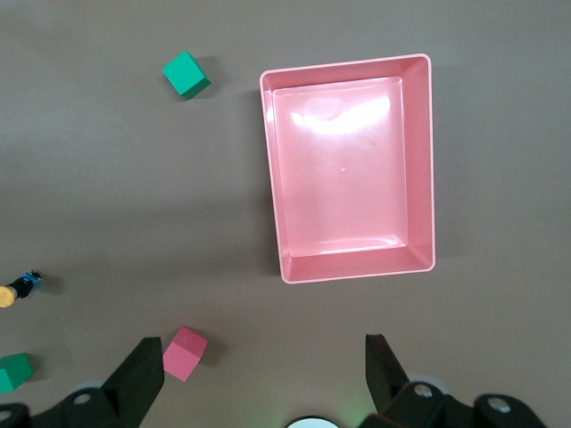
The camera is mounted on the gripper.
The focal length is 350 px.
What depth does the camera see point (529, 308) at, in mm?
652 mm
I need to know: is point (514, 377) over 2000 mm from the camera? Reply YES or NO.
NO
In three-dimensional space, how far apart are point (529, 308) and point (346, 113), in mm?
507 mm
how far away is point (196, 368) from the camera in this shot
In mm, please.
695 mm
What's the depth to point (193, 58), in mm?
531 mm
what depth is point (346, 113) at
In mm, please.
586 mm
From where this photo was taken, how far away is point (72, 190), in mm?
623 mm
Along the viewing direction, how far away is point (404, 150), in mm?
595 mm
